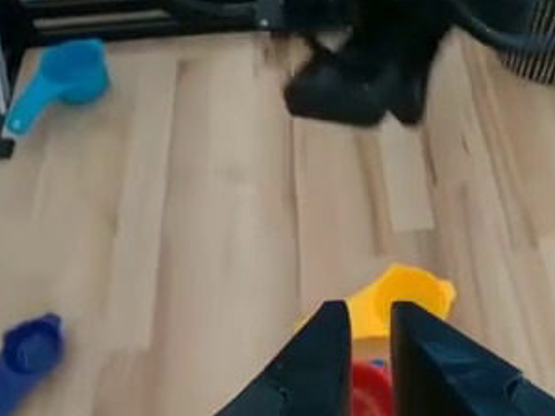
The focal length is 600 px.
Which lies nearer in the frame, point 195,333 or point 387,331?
point 387,331

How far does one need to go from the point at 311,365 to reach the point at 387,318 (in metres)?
0.447

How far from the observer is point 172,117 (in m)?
0.700

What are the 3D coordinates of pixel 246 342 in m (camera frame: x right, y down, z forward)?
(-0.026, 0.122, 0.540)

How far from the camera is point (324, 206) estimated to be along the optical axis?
0.612 meters

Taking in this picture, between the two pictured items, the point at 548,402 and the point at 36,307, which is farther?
the point at 36,307

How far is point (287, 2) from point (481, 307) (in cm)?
43.2

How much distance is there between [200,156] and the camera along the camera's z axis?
663 millimetres

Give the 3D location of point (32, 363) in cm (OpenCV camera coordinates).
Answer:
(-21.3, 13.6, 53.5)

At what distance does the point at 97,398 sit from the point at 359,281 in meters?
0.255

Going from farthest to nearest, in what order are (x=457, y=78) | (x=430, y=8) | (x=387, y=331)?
(x=457, y=78) → (x=387, y=331) → (x=430, y=8)

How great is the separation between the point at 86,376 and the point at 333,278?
9.41 inches

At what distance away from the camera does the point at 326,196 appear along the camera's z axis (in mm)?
618

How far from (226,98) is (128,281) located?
0.812 ft

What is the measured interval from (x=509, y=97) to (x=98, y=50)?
475mm

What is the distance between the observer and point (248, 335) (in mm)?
543

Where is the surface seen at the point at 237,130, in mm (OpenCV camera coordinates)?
(-43, -87, 679)

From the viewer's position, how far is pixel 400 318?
0.099 m

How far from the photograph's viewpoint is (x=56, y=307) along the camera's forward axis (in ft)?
1.896

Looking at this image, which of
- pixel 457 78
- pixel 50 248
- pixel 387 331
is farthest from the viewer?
pixel 457 78

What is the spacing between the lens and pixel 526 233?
1.876 feet

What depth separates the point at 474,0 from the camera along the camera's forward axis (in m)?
0.289
